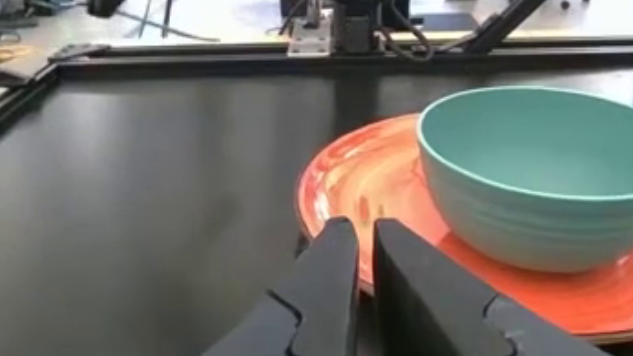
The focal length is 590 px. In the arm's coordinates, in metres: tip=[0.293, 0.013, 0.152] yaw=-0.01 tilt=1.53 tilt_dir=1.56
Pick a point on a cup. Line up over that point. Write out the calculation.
Cup: at (555, 168)
Spot straight below the gripper: below the picture
Error right in the picture: about 0.146 m
Error up in the picture: about 0.260 m
Picture right, in the arm's axes = (cos(yaw), sin(yaw)) = (cos(-0.01), sin(-0.01)) = (1.000, -0.010)
Picture up, in the arm's axes = (-sin(yaw), cos(yaw)) = (0.010, 1.000)
Move = error right * picture right + error up * picture up = 0.146 * (1.000, -0.010) + 0.260 * (0.010, 1.000) = (0.149, 0.259) m
Target = tip + move = (0.293, 0.013) + (0.149, 0.259) = (0.442, 0.272) m
Distance to move = sqrt(0.149^2 + 0.259^2) = 0.299 m
Lined up before the move (within 0.02 m)? 0.299 >= 0.02, so no
